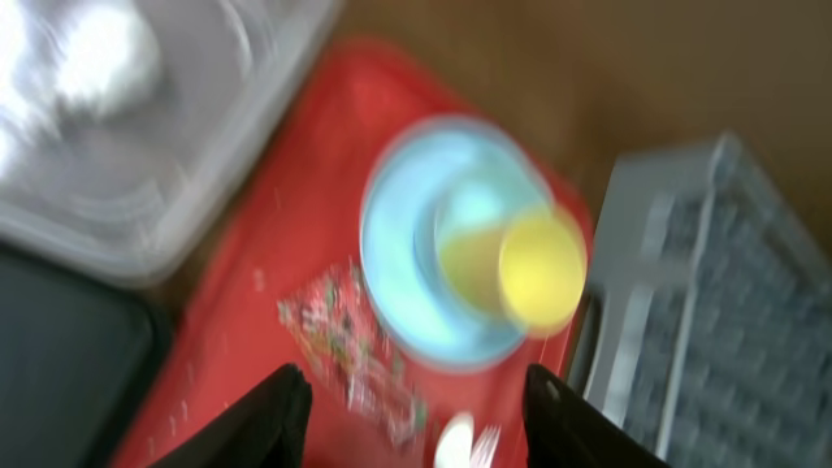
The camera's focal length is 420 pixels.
<question>With respect to the crinkled red printed wrapper, does a leftward slide of the gripper in the camera image move it away from it or toward it?
(a) away from it
(b) toward it</question>
<answer>(b) toward it</answer>
<question>Swiping the crinkled red printed wrapper away from the gripper: right or left, from the camera's view?
(a) right
(b) left</question>
<answer>(b) left</answer>
